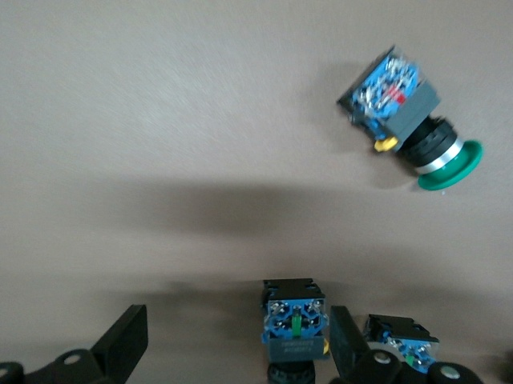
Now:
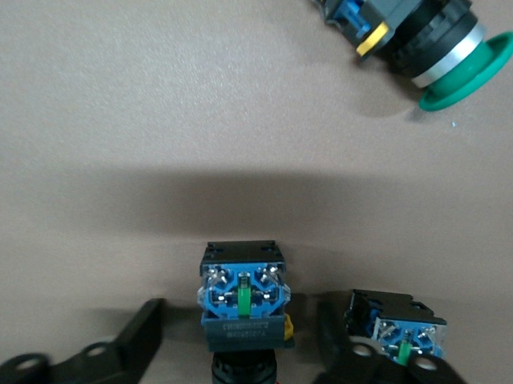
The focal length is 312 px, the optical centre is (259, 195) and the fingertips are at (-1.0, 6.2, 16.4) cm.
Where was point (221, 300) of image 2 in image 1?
[280, 325]
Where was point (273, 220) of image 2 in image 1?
[308, 261]
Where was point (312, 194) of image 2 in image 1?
[338, 242]
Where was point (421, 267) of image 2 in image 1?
[418, 298]
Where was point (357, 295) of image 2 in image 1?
[372, 319]
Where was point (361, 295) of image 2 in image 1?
[375, 319]
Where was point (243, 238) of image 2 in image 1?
[288, 276]
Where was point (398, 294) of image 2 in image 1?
[403, 317]
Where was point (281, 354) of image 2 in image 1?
[318, 364]
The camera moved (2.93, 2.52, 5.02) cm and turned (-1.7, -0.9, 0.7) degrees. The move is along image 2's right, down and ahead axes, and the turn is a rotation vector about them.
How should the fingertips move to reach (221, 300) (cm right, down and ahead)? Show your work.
Match in image 1: (280, 325)
Lens distortion: small
Corrected for the turn = (280, 325) rotated by (1.7, 0.9, -0.7) degrees = (286, 314)
Parallax in x = 286 − 221 = 65 px
Pixels from centre = 286 − 259 = 27 px
Depth = (focal length × move right − pixels from centre × move ahead) / parallax = (312 × 2.93 − 27 × 5.02) / 65 = (914.16 − 135.54) / 65 = 778.62 / 65 = 12.0 cm
Right of the camera = (x − centre x) × depth / focal length = (221 − 259) × 12.0 / 312 = -1.5 cm
Down from the camera = (y − centre y) × depth / focal length = (300 − 195) × 12.0 / 312 = 4.0 cm
From the fingertips = (right, down, depth) − fingertips = (-1.5, 4.0, 12.0) − (-1.0, 6.2, 16.4) = (-0.5, -2.2, -4.4) cm
Between the fingers? no
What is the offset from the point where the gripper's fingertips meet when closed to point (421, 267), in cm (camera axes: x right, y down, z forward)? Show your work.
Match in image 1: (418, 298)
Lens distortion: small
Corrected for the turn = (418, 298) rotated by (1.7, 0.9, -0.7) degrees = (424, 287)
Parallax in y = 287 − 267 = 20 px
Pixels from centre = 287 − 195 = 92 px
Depth = (focal length × move down − pixels from centre × move ahead) / parallax = (312 × 2.52 − 92 × 5.02) / 20 = (786.24 − 461.84) / 20 = 324.4 / 20 = 16.2 cm
Right of the camera = (x − centre x) × depth / focal length = (421 − 259) × 16.2 / 312 = 8.4 cm
Down from the camera = (y − centre y) × depth / focal length = (267 − 195) × 16.2 / 312 = 3.7 cm
From the fingertips = (right, down, depth) − fingertips = (8.4, 3.7, 16.2) − (-1.0, 6.2, 16.4) = (9.4, -2.5, -0.2) cm
Between the fingers? no
